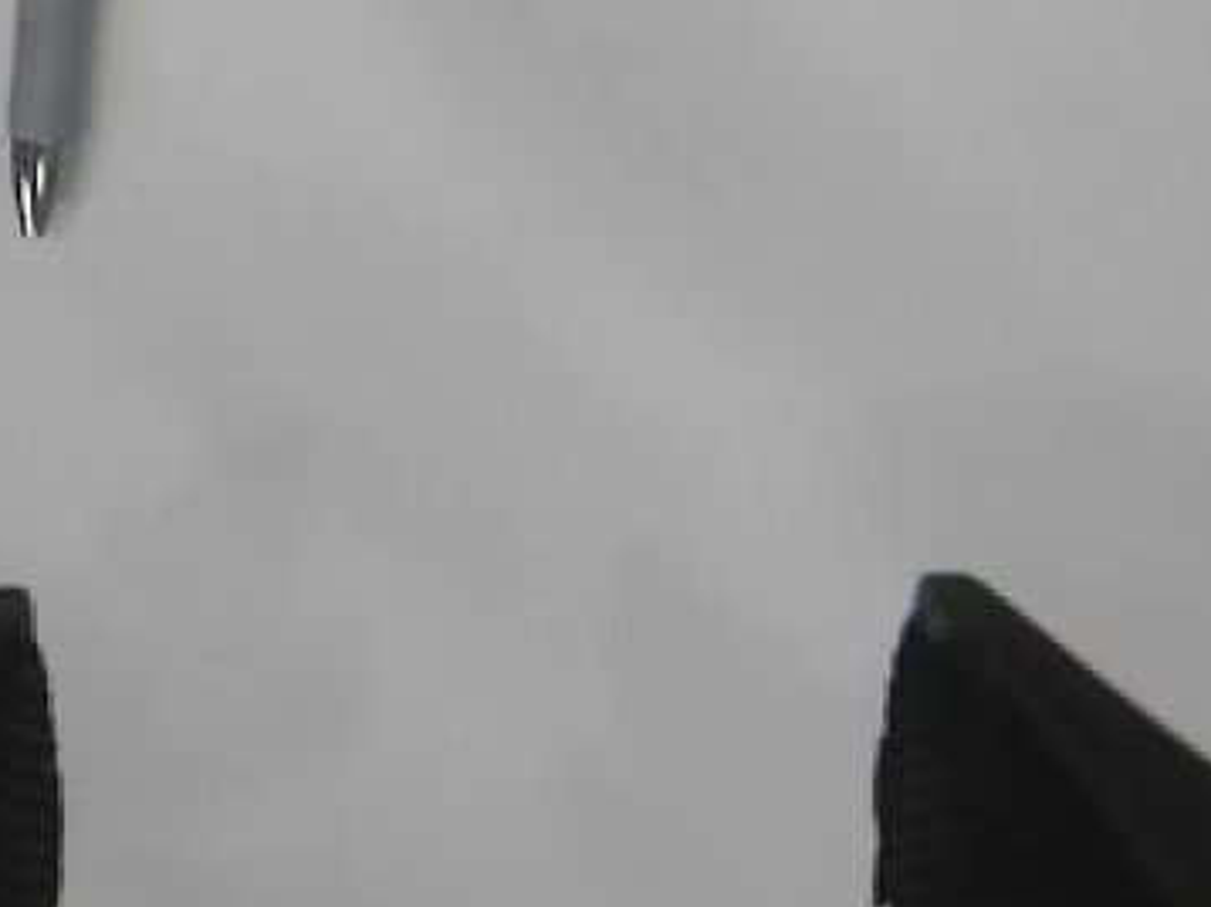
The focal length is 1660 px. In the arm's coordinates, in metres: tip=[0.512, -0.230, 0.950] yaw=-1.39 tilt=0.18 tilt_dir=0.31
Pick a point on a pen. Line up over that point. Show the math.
Pen: at (59, 38)
Where the gripper would land: (465, 198)
Gap right in the picture ≈ -0.064 m
Gap up in the picture ≈ 0.026 m
Picture right, in the arm's axes = (cos(yaw), sin(yaw)) = (cos(-1.39), sin(-1.39)) = (0.180, -0.984)
Picture up, in the arm's axes = (-sin(yaw), cos(yaw)) = (0.984, 0.180)
Move = gap right × picture right + gap up × picture up = -0.064 × (0.180, -0.984) + 0.026 × (0.984, 0.180) = (0.014, 0.068) m
Goal = tip + move = (0.512, -0.230) + (0.014, 0.068) = (0.526, -0.162) m
Distance to move = √(0.014² + 0.068²) = 0.069 m
Lined up before the move (within 0.02 m)? 0.069 ≥ 0.02, so no
